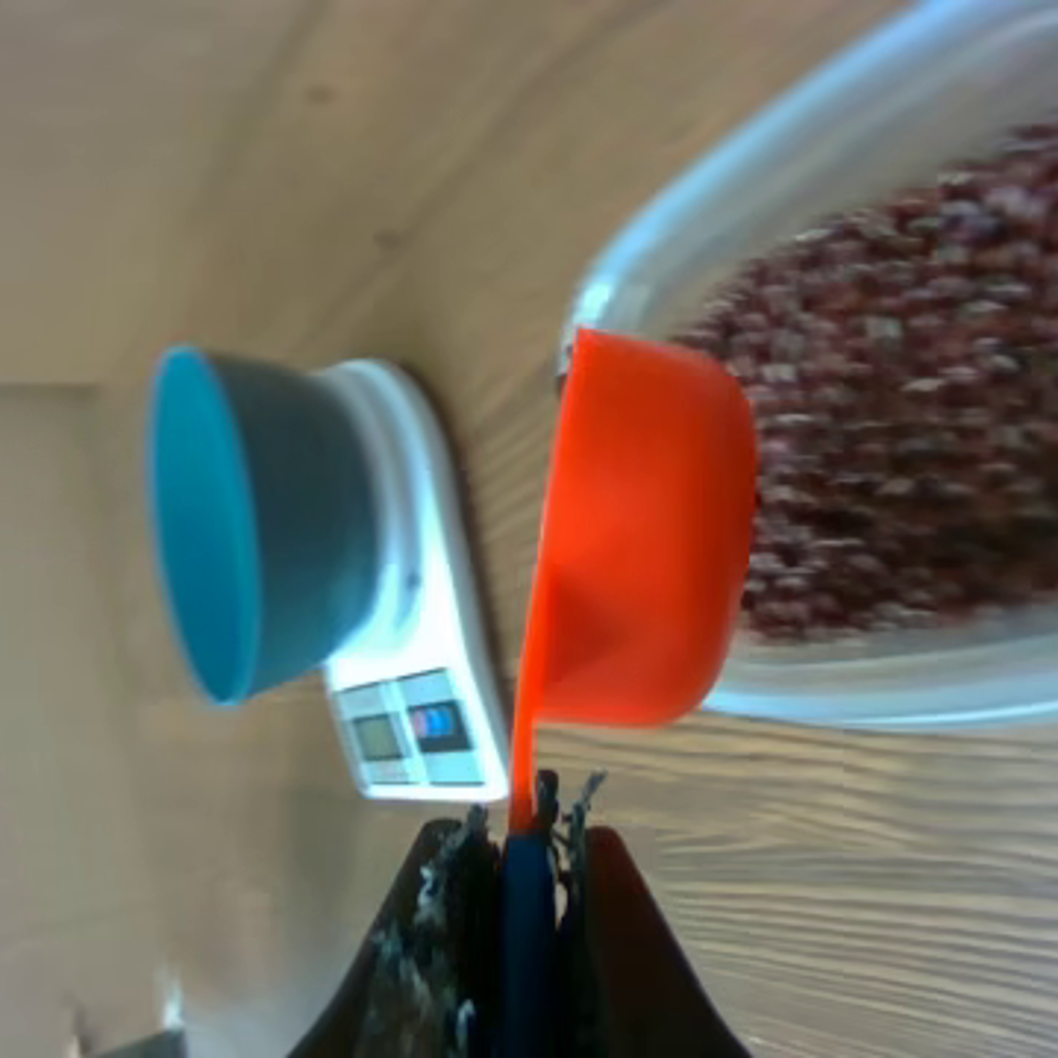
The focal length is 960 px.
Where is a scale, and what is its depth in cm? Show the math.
Location: (407, 671)
Opposite edges: (345, 362), (436, 799)
Size in pixels = sqrt((436 - 345)^2 + (799 - 362)^2) = 446 px
True size ≈ 21.4 cm
Depth = focal length * true size / size in pixels = 960 * 21.4 / 446 = 46.1 cm
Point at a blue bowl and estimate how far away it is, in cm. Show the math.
Location: (257, 465)
Opposite edges: (246, 361), (283, 679)
Size in pixels = sqrt((283 - 246)^2 + (679 - 361)^2) = 320 px
True size ≈ 13.7 cm
Depth = focal length * true size / size in pixels = 960 * 13.7 / 320 = 41.1 cm
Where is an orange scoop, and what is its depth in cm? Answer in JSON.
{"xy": [642, 556], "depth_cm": 12.4}
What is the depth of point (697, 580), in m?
0.128
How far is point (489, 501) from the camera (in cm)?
42.2
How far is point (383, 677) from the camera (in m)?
0.478
